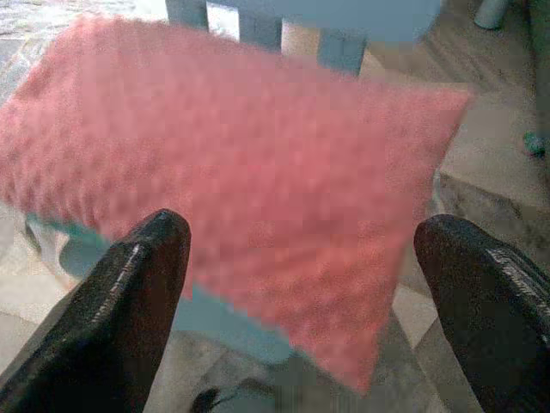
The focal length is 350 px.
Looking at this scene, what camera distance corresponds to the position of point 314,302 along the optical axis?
0.759 ft

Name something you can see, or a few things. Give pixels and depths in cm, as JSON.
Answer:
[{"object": "pillow", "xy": [250, 171], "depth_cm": 23.8}]

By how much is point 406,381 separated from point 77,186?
23.50 inches

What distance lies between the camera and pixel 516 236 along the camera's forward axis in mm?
767

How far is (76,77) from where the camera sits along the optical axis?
309mm

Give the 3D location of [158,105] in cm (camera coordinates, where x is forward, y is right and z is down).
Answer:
(26.8, -9.0, -7.2)

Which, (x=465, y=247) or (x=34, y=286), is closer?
(x=465, y=247)

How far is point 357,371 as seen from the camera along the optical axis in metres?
0.24

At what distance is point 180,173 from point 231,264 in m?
0.07

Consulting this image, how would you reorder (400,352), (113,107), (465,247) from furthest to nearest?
(400,352) → (113,107) → (465,247)

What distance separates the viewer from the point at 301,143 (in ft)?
0.81

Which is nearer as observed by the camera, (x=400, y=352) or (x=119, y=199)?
(x=119, y=199)

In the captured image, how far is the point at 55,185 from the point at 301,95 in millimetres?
202

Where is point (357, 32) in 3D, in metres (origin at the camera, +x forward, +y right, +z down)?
(0.328, 0.077, -0.157)

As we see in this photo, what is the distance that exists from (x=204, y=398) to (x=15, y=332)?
0.39 meters

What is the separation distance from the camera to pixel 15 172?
0.29 metres

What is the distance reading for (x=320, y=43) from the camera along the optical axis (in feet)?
1.17

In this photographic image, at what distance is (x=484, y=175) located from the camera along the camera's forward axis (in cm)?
84.3
